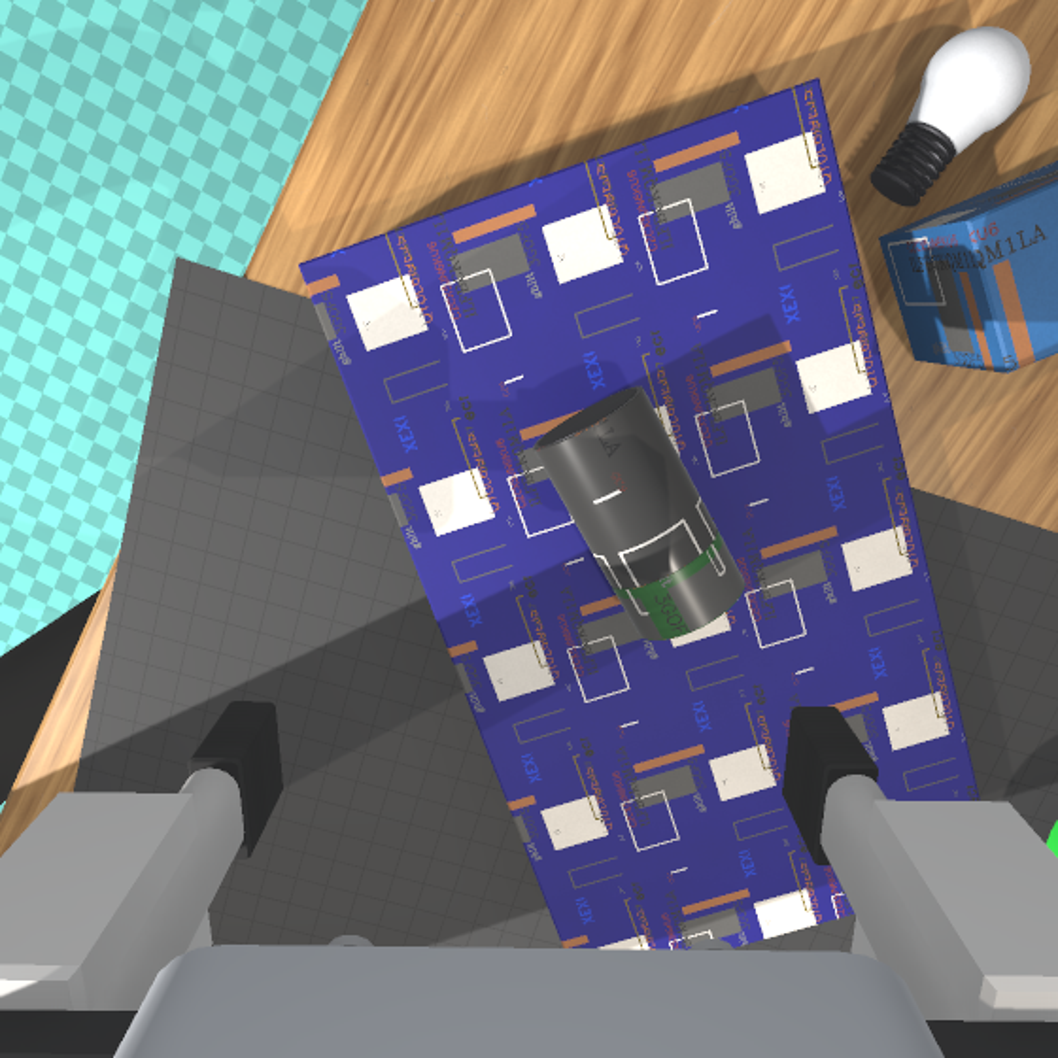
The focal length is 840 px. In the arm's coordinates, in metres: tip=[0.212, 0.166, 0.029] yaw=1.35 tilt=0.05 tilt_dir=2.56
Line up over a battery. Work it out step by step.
Battery: at (641, 516)
Spot straight below the gripper: (528, 573)
Error right in the picture ≈ 0.028 m
Error up in the picture ≈ 0.026 m
Picture right, in the arm's axes = (cos(yaw), sin(yaw)) = (cos(1.35), sin(1.35)) = (0.219, 0.976)
Picture up, in the arm's axes = (-sin(yaw), cos(yaw)) = (-0.976, 0.219)
Move = error right · picture right + error up · picture up = 0.028 · (0.219, 0.976) + 0.026 · (-0.976, 0.219) = (-0.019, 0.033) m
Goal = tip + move = (0.212, 0.166) + (-0.019, 0.033) = (0.193, 0.199) m
Distance to move = √((-0.019)² + 0.033²) = 0.038 m
Already lined up (within 0.02 m)? 0.038 ≥ 0.02, so no
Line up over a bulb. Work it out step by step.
Bulb: at (955, 108)
Spot straight below the gripper: (528, 573)
Error right in the picture ≈ 0.116 m
Error up in the picture ≈ 0.130 m
Picture right, in the arm's axes = (cos(yaw), sin(yaw)) = (cos(1.35), sin(1.35)) = (0.219, 0.976)
Picture up, in the arm's axes = (-sin(yaw), cos(yaw)) = (-0.976, 0.219)
Move = error right · picture right + error up · picture up = 0.116 · (0.219, 0.976) + 0.130 · (-0.976, 0.219) = (-0.101, 0.142) m
Goal = tip + move = (0.212, 0.166) + (-0.101, 0.142) = (0.111, 0.308) m
Distance to move = √((-0.101)² + 0.142²) = 0.174 m
Already lined up (within 0.02 m)? 0.174 ≥ 0.02, so no
